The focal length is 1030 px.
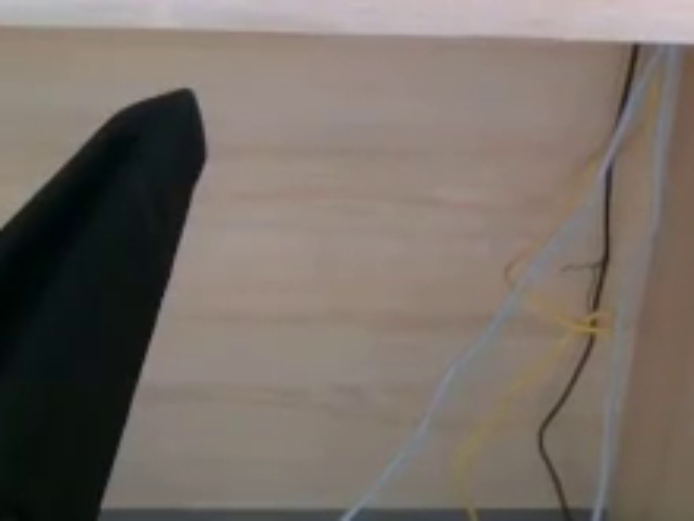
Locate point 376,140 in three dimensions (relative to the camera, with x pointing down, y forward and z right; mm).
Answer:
(-95, 818, 23)

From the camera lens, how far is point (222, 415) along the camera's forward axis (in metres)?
1.073

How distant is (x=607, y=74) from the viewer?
748mm

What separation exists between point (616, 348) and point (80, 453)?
850mm

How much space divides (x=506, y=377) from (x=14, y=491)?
90.8 cm

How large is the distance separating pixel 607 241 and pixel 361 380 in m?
0.293

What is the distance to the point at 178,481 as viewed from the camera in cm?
115.6

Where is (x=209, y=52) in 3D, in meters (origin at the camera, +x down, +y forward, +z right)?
(-0.156, 0.786, -0.102)

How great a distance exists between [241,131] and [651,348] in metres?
0.370

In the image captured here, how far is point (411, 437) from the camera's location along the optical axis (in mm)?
1060

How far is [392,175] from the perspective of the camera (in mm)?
840

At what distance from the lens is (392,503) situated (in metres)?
1.122

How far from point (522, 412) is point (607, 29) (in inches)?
31.55

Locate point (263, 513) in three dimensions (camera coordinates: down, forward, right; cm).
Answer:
(26.1, 112.8, -8.3)

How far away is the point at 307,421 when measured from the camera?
1063 millimetres

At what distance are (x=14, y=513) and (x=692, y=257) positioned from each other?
25.48 inches

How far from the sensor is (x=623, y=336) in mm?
891

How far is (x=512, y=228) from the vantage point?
86.3 centimetres
